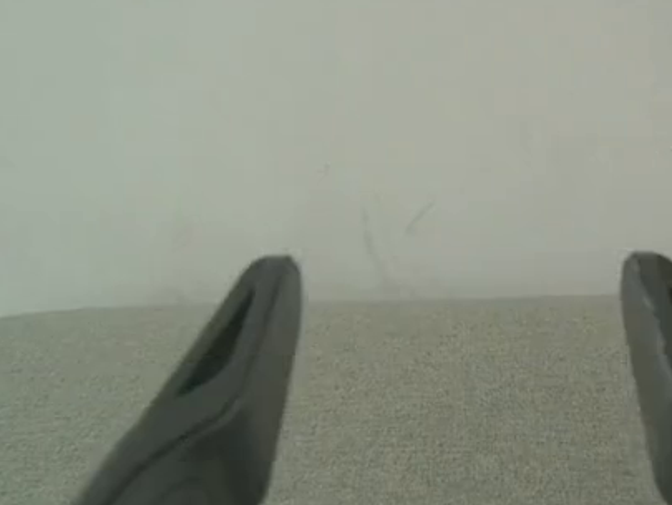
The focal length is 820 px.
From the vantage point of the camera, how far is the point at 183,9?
1.796 ft

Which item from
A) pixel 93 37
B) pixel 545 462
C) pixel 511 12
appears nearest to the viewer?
pixel 545 462

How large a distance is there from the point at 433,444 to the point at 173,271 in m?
0.364

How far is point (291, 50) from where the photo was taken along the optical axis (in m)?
0.549

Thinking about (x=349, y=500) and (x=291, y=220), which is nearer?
(x=349, y=500)

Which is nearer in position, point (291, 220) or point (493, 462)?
point (493, 462)

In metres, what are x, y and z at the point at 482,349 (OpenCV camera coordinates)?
(0.074, 0.050, 0.416)

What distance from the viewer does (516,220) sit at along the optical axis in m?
0.587

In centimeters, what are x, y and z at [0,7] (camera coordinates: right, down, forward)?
(-22.1, -16.4, 57.1)

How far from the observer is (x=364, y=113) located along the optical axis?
0.564 m

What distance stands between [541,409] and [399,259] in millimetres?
274

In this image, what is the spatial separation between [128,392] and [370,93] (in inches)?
9.64

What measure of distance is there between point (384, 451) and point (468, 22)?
28.7 centimetres

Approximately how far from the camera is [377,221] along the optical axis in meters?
0.610

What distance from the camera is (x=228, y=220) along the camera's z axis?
2.085 ft

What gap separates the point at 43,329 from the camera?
531mm

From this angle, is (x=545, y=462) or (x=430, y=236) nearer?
(x=545, y=462)

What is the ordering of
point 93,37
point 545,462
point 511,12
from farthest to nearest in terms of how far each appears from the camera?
point 93,37 → point 511,12 → point 545,462

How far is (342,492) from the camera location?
337mm

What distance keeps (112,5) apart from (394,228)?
245mm

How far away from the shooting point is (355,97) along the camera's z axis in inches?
21.96

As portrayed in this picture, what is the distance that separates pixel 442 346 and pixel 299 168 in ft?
0.719

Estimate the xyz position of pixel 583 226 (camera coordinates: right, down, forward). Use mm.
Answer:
(178, -17, 578)
